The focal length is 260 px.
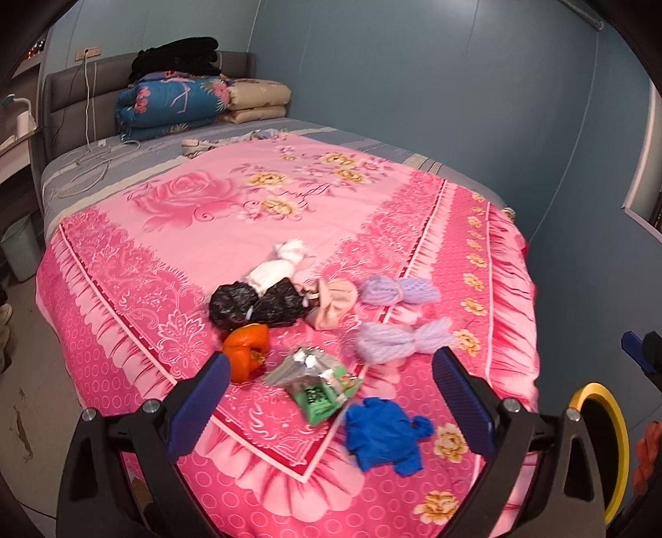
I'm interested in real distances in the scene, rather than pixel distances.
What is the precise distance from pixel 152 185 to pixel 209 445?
2.225 feet

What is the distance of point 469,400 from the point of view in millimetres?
78

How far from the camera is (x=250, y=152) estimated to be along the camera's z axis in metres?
0.804

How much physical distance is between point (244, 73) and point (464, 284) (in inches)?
95.49

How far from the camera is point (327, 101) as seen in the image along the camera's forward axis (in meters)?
1.579

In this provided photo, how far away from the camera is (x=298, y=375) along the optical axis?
227 mm

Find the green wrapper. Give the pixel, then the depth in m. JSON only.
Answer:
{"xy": [317, 387], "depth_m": 0.238}

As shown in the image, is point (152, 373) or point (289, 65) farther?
point (289, 65)

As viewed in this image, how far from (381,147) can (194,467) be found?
5.283 ft

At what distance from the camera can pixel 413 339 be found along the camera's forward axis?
0.298 metres

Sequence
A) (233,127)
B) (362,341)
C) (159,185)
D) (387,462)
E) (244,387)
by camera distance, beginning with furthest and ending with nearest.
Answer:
(233,127), (159,185), (362,341), (244,387), (387,462)

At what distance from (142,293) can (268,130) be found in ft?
3.397

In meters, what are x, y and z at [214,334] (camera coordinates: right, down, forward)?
(-0.142, 0.065, 0.283)

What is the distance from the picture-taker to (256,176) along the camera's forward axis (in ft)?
2.151

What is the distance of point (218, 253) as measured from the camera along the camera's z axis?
0.397 metres

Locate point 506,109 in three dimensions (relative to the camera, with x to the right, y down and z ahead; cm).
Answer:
(108.2, -106.1, 100.6)

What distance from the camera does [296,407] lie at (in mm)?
237

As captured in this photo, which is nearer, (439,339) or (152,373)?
(152,373)
